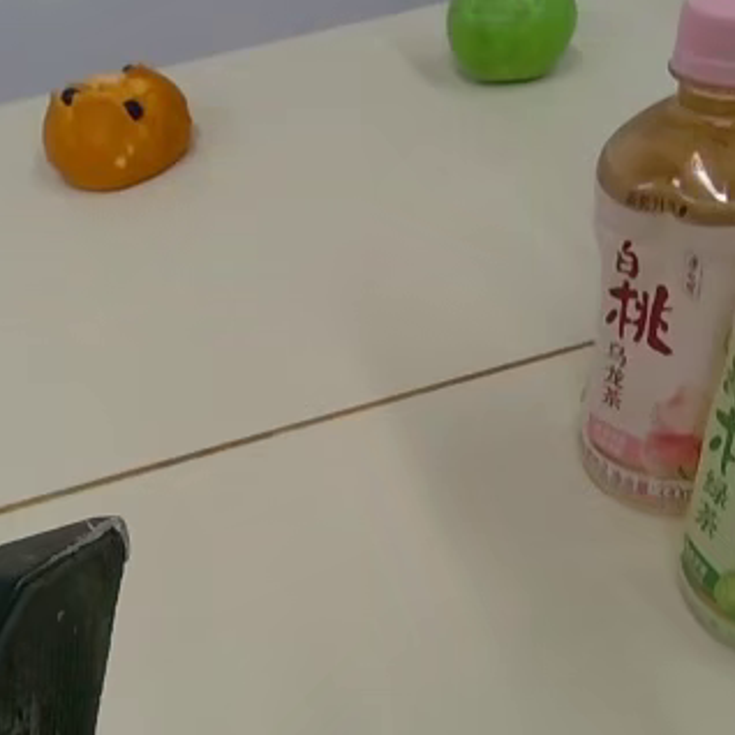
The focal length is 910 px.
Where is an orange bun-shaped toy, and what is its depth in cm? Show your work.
Location: (116, 128)
Opposite edges: (47, 152), (188, 107)
Apparent size = √((188 − 47)² + (152 − 107)²) = 148 px
True size ≈ 8.2 cm
Distance = focal length × true size / apparent size = 910 × 8.2 / 148 = 50.4 cm
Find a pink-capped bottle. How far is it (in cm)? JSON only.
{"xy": [717, 158], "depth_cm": 22.2}
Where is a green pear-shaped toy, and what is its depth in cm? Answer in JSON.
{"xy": [511, 12], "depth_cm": 50.9}
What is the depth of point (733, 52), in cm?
20.8
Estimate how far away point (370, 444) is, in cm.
33.9
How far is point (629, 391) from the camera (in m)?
0.27
